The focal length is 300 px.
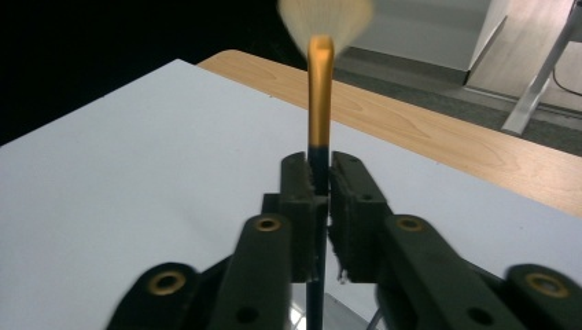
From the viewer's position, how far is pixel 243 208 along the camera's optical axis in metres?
0.24

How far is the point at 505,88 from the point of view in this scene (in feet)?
4.65

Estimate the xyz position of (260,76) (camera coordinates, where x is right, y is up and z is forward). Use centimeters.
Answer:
(-4.5, 13.0, 43.9)

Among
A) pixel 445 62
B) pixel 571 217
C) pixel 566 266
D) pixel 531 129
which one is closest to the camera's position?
pixel 566 266

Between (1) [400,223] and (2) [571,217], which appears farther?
(2) [571,217]

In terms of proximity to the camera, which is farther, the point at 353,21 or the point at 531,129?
the point at 531,129

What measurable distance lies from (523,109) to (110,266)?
5.090 feet

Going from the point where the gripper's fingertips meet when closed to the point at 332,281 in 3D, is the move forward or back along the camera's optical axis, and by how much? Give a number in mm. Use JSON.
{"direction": "forward", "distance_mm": 82}

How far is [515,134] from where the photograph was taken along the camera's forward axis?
1171 mm

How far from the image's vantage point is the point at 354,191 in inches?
3.17

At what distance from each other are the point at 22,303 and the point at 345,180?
24.9cm

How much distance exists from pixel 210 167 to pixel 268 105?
4.27 inches

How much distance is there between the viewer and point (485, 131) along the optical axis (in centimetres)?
31.5

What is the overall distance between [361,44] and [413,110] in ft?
4.74

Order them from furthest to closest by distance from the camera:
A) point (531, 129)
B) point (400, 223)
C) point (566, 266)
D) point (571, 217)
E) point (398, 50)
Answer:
point (398, 50) → point (531, 129) → point (571, 217) → point (566, 266) → point (400, 223)

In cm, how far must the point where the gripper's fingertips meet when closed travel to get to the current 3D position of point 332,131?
19.9

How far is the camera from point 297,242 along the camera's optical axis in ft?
0.26

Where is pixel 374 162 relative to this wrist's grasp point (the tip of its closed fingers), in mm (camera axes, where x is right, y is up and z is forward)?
(66, 8, 157)

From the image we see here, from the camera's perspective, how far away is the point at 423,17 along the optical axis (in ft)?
4.52

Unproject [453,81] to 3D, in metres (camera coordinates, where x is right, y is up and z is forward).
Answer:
(0.809, 0.410, 1.471)

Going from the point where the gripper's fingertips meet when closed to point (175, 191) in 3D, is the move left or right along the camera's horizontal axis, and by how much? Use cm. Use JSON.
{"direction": "left", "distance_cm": 11.1}

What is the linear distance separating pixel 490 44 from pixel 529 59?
0.708 feet

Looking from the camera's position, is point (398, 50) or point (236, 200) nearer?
point (236, 200)

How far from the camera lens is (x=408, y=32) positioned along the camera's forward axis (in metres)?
1.46

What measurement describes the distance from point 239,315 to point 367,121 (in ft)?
1.05

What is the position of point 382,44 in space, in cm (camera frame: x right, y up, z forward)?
(48.5, 63.4, 157.3)

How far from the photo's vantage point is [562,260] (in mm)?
195
